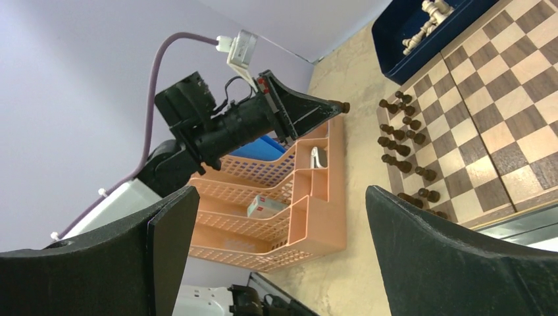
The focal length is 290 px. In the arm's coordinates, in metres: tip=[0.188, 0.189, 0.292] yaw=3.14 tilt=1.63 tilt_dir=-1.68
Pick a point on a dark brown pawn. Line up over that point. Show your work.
Dark brown pawn: pixel (431, 195)
Going straight down, the gripper lands at: (551, 288)
Gap right in the picture ≈ -0.053 m
Gap up in the picture ≈ 0.131 m
Picture right, in the arm's axes = (cos(yaw), sin(yaw)) = (cos(3.14), sin(3.14)) = (-1.000, 0.002)
Picture up, in the arm's axes = (-sin(yaw), cos(yaw)) = (-0.002, -1.000)
Move = gap right * picture right + gap up * picture up = -0.053 * (-1.000, 0.002) + 0.131 * (-0.002, -1.000) = (0.053, -0.131) m
Target = tip + move = (0.188, 0.189) + (0.053, -0.131) = (0.241, 0.058) m
Distance to move = sqrt(0.053^2 + (-0.131)^2) = 0.141 m
Lined up before moving (within 0.02 m)? 0.141 >= 0.02, so no
